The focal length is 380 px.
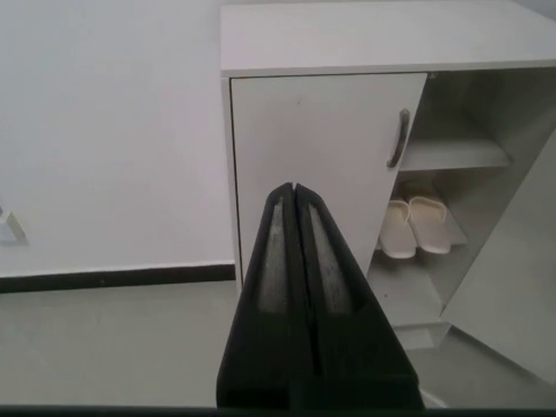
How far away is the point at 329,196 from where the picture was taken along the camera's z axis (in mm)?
578

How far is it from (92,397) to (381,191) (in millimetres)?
816

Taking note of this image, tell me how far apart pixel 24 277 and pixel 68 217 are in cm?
28.3

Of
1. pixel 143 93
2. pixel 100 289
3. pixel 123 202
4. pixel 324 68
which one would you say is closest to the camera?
pixel 324 68

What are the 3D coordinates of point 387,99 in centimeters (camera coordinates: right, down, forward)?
(13.5, -13.6, 47.9)

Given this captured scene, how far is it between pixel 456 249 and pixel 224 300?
2.017ft

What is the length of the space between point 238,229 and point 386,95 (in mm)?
282

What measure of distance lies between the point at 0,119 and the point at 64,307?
0.55 meters

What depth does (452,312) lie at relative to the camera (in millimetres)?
876

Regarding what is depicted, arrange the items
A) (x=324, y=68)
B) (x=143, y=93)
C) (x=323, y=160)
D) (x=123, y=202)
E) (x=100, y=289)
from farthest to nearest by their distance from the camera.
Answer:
(x=100, y=289)
(x=123, y=202)
(x=143, y=93)
(x=323, y=160)
(x=324, y=68)

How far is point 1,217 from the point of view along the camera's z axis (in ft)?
2.83

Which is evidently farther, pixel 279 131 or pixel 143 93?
pixel 143 93

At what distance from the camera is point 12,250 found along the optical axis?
3.137 ft

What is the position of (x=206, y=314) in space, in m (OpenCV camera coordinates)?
(-0.197, 0.293, 1.043)

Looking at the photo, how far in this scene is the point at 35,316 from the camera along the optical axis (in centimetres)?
101.2

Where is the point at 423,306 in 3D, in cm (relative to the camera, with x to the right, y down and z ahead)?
(35.4, 23.9, 93.8)

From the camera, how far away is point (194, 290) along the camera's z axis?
109.2 cm

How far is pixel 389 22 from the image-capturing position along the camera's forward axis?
546 millimetres

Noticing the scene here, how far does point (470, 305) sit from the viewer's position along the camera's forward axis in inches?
32.77

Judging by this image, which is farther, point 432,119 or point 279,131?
point 432,119

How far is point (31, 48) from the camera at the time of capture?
2.106ft

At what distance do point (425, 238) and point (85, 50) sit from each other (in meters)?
0.74

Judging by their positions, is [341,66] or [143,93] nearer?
[341,66]
